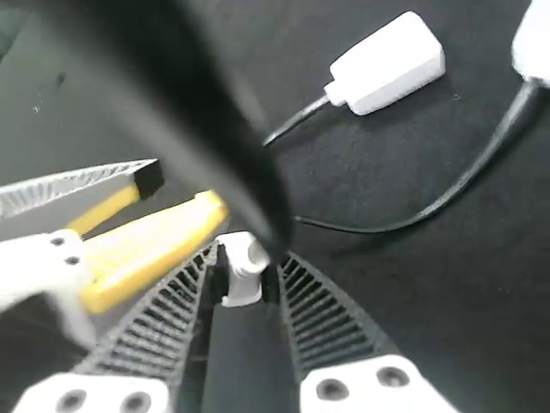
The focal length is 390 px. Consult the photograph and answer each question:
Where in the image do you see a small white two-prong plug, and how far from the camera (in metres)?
[241, 274], 0.122 metres

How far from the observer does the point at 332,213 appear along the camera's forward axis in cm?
20.1

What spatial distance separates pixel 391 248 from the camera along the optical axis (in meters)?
0.18

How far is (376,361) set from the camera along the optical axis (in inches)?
3.20

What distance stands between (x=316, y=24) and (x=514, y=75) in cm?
12.2

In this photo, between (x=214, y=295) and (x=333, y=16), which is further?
(x=333, y=16)

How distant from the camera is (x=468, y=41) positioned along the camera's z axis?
0.20 metres

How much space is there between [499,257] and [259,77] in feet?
0.58

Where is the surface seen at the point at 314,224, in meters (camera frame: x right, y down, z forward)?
(0.018, 0.009, 0.204)

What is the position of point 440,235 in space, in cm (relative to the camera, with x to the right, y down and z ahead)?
(7.1, 1.3, 17.4)

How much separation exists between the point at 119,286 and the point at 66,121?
292 millimetres

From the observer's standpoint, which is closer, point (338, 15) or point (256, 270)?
point (256, 270)

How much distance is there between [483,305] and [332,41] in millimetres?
170

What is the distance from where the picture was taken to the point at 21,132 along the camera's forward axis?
1.263 ft

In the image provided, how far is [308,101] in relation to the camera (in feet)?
0.76

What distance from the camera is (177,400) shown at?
0.08 metres

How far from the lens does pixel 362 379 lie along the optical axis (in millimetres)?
78

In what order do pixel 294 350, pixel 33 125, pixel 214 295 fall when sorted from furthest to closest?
pixel 33 125 → pixel 214 295 → pixel 294 350
